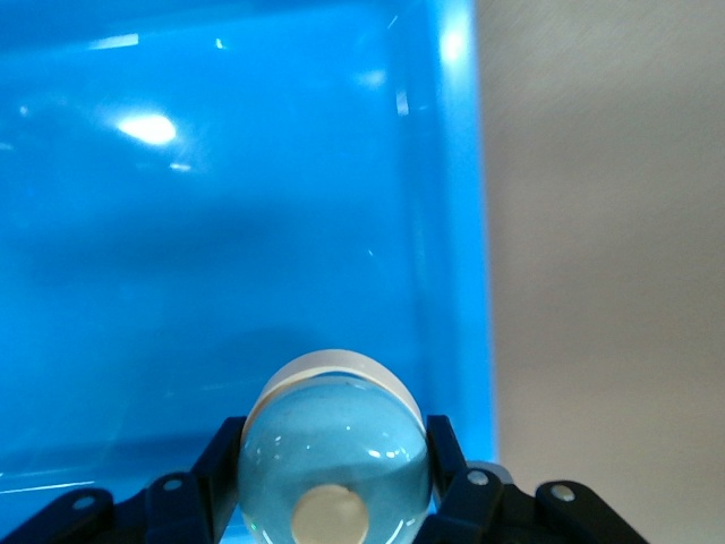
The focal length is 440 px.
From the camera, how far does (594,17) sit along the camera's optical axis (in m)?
0.18

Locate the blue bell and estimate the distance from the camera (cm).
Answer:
(335,465), 11.6 cm

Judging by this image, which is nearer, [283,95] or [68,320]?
[283,95]

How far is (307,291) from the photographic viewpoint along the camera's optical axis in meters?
0.21

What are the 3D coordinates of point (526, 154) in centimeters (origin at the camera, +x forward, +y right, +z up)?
(19.7, 7.3, 5.4)

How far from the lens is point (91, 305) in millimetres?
214

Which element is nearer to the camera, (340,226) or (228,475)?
(228,475)

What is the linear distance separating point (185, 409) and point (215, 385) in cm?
2.3

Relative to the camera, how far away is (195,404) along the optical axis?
0.23m

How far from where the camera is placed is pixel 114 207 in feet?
0.66

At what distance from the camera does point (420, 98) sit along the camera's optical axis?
0.564ft

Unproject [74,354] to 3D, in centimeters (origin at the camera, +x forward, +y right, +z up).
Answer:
(22.2, -14.8, -4.1)

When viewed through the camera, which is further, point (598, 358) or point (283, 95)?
point (598, 358)

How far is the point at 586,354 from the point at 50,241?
0.27 m

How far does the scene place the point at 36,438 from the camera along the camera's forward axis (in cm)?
23.6

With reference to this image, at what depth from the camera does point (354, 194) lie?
0.20 m

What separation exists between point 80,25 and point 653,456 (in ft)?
1.14

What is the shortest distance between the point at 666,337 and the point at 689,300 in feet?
0.07
